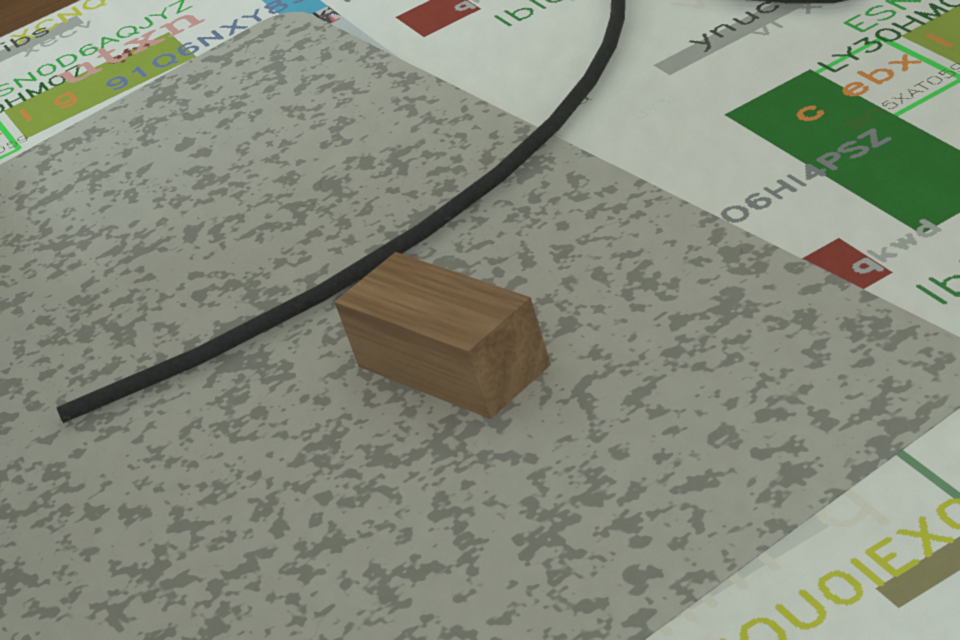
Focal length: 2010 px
Which is closer: the block at pixel (x=444, y=333), the spot at (x=85, y=186)?
Answer:
The block at pixel (x=444, y=333)
Pick the farther one: the spot at (x=763, y=107) or the spot at (x=441, y=316).
Answer:
The spot at (x=763, y=107)
For this image, determine the depth of the spot at (x=130, y=384).
Answer:
58.2 cm
What's the range from the camera to the spot at (x=301, y=306)?
Answer:
59.3 cm
